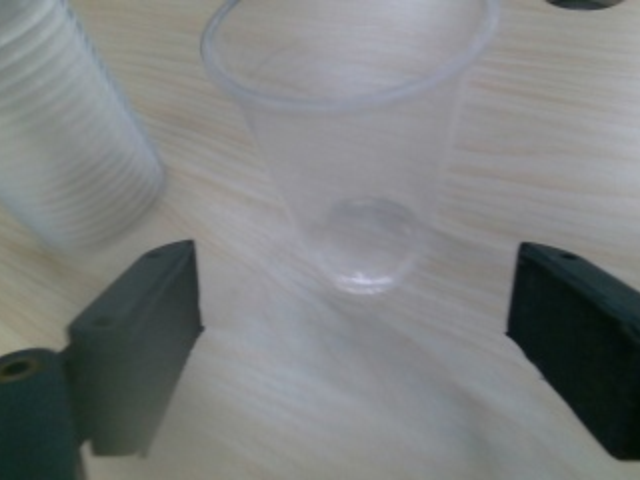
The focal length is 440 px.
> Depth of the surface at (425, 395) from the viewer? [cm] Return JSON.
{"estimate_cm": 14}
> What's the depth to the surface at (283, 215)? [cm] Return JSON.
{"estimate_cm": 19}
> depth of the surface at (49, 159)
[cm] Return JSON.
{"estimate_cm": 16}
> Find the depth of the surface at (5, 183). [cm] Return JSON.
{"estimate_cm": 16}
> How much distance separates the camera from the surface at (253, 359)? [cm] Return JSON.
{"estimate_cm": 16}
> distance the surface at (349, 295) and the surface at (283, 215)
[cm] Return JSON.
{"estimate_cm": 5}
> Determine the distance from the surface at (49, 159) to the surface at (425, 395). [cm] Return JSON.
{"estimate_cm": 16}
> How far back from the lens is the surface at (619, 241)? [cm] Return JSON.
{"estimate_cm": 16}
